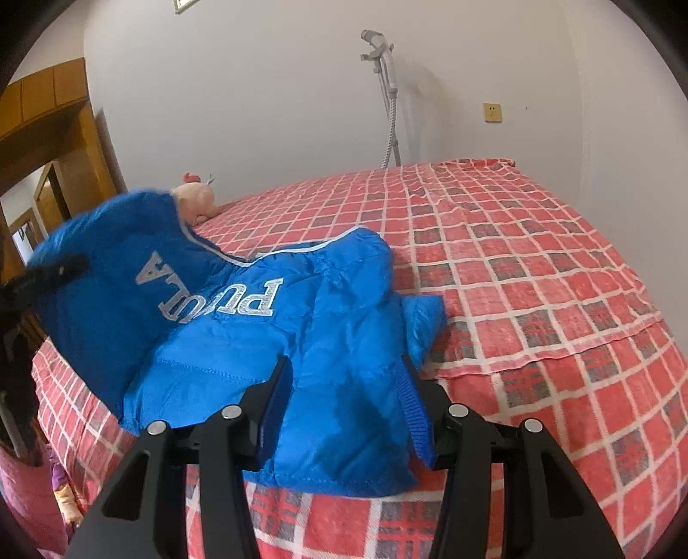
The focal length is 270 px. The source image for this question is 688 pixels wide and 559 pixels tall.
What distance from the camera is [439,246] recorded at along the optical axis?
0.349 metres

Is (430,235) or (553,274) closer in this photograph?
(553,274)

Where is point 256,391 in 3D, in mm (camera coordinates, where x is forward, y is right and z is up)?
(86, -31, -35)

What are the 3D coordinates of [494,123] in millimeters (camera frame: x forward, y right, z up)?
(864, 682, 764)

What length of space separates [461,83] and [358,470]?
130.4 cm

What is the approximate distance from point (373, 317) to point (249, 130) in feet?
4.268

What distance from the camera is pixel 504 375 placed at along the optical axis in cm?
18.0

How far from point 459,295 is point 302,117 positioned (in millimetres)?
1147

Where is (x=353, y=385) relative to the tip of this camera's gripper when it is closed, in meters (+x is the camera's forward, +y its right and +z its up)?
(0.034, 0.005, -0.023)

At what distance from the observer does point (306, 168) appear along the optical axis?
3.847 ft

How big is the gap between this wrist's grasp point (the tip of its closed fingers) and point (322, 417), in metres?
0.043

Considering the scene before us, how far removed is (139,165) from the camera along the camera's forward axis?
125.7 centimetres

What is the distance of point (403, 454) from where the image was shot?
12.8 centimetres

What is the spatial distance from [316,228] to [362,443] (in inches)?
16.18

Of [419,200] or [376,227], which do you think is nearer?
[376,227]

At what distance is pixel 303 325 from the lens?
0.715 feet

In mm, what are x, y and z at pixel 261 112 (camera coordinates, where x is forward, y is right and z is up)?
(1014, -395, 874)

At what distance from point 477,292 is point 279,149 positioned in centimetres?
120.5

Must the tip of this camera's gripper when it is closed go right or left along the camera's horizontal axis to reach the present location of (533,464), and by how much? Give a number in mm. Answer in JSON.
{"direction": "right", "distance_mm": 50}

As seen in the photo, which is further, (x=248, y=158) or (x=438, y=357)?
(x=248, y=158)

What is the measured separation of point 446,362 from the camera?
0.207 m

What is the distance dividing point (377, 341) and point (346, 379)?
0.038 m

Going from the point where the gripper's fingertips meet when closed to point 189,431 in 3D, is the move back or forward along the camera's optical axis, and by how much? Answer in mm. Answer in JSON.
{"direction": "back", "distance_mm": 63}

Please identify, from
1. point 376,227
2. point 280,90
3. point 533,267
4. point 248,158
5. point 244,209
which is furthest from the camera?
point 248,158

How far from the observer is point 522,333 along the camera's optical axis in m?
0.204

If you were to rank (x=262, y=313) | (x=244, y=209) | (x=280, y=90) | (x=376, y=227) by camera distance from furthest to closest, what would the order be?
(x=280, y=90)
(x=244, y=209)
(x=376, y=227)
(x=262, y=313)

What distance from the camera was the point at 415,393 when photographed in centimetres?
8.9
